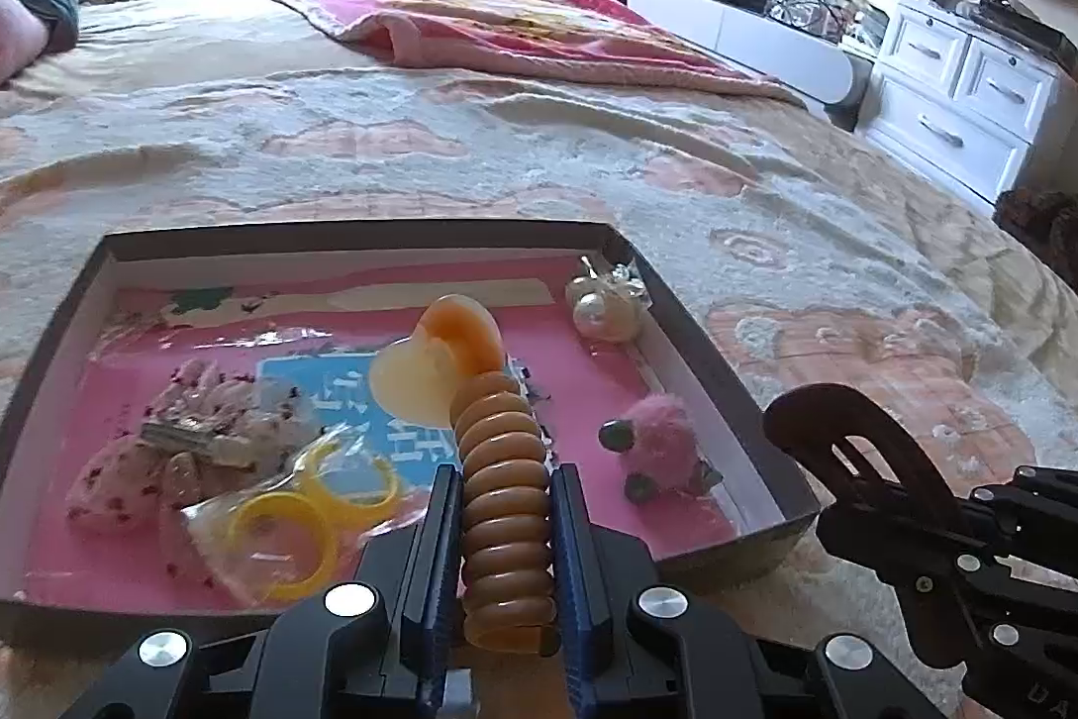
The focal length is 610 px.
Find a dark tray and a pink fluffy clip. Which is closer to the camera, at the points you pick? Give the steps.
Dark tray: at (10, 424), depth ≈ 17.5 cm
Pink fluffy clip: at (654, 442), depth ≈ 22.9 cm
Comparison: 17.5 < 22.9
Answer: dark tray
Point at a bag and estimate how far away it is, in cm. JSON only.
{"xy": [295, 511], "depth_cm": 18.9}
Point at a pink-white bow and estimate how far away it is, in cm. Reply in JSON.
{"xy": [178, 453], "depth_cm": 19.5}
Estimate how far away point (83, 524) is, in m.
0.185
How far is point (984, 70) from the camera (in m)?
1.076
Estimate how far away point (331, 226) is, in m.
0.325
